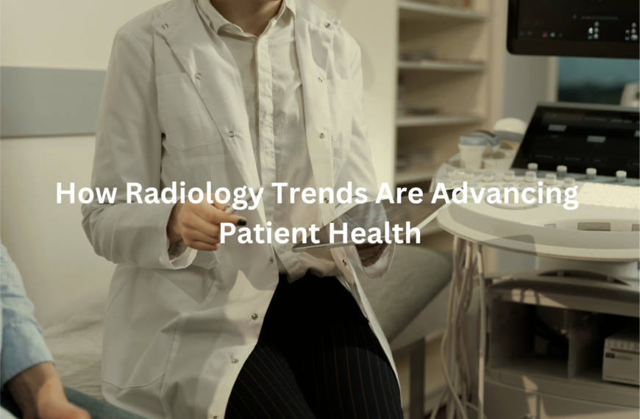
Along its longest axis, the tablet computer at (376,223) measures 0.26 metres.
